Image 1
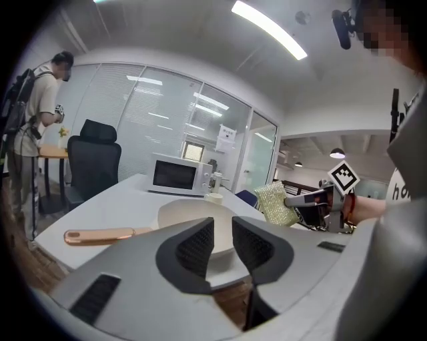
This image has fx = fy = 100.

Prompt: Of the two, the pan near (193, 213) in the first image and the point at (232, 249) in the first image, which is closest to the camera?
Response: The point at (232, 249) in the first image is the nearer one.

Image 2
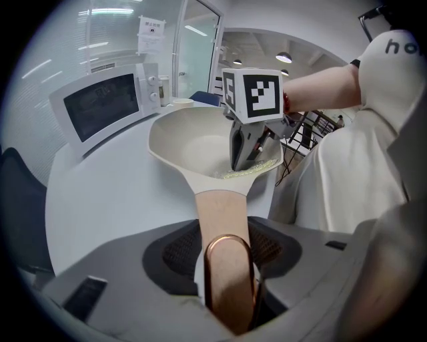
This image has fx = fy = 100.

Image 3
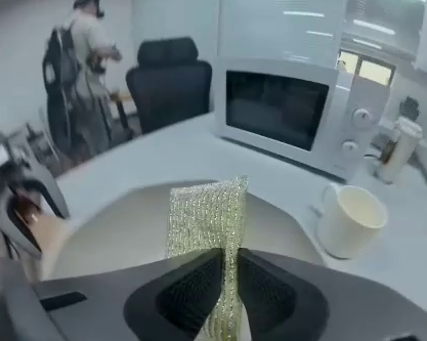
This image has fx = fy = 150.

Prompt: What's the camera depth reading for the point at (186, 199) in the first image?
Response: Looks like 0.4 m.

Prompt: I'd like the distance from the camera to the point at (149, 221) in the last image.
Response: 0.2 m from the camera.

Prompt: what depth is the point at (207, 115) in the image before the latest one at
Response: It's roughly 0.3 m from the lens.

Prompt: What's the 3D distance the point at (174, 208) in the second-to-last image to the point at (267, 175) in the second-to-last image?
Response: 0.2 m or so.

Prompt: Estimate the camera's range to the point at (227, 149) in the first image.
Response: That's 1.7 m.

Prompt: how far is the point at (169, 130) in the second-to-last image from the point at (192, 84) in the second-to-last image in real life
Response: It comes to 1.9 m.

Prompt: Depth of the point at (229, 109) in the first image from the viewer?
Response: 1.6 m, roughly.

